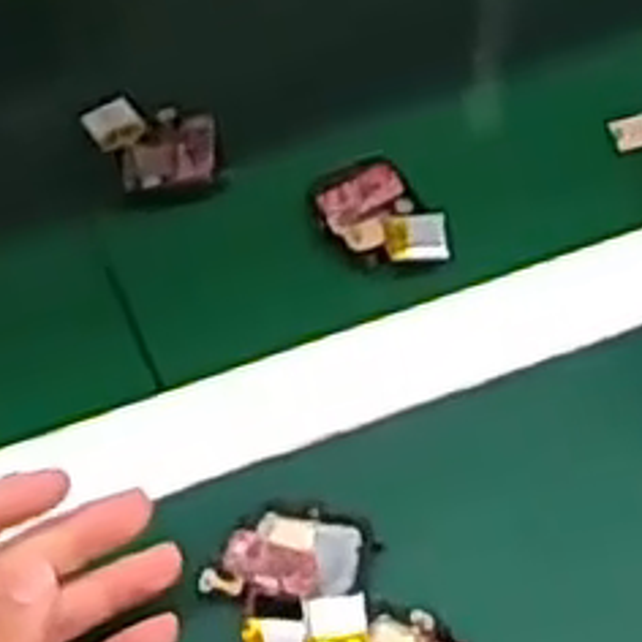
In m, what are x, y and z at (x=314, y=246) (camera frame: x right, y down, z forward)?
(-0.003, -0.028, 0.626)

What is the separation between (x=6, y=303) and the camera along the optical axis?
2.049 feet

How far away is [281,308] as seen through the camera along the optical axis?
61.5cm

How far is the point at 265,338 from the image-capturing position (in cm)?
61.1

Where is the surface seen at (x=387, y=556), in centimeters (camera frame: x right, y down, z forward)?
(2.2, 7.7, 53.3)

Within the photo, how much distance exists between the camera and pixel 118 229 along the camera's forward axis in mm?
641

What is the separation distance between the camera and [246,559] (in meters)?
0.527

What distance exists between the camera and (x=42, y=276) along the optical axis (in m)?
0.632

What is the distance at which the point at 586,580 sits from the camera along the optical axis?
51.6 cm

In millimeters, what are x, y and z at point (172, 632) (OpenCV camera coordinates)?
(-46, 96, 504)

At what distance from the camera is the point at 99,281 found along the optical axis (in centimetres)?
62.7

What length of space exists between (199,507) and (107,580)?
0.167 ft

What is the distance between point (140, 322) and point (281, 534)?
0.377 feet

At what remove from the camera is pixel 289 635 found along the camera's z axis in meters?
0.515
